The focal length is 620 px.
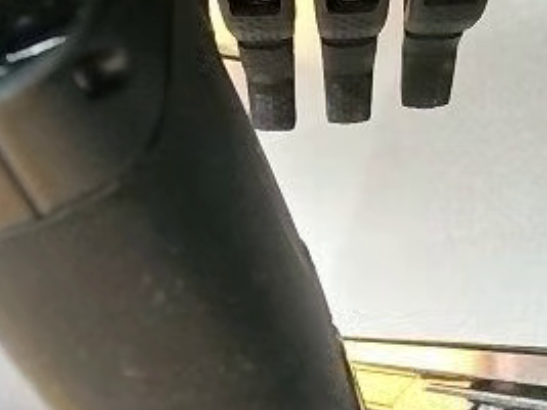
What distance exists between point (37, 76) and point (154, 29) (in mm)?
11

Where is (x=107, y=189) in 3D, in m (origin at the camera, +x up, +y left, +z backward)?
(0.001, 0.015, -0.056)

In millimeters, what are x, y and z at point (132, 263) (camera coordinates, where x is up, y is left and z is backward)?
(-6, 14, -60)

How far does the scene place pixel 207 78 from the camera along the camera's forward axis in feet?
0.200

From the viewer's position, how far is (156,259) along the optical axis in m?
0.061

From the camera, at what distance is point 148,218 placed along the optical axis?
0.192ft

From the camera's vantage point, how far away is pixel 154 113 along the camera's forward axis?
0.184ft

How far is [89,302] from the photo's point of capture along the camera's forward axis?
0.063 m

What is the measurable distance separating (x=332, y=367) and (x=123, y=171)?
0.042 m

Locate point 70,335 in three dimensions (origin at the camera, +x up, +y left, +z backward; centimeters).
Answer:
(-1.4, 2.1, -6.5)

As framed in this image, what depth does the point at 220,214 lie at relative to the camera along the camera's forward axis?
6.3 cm

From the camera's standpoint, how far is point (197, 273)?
6.3 cm

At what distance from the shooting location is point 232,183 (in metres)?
0.064

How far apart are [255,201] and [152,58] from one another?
19 mm

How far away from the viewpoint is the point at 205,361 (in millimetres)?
68
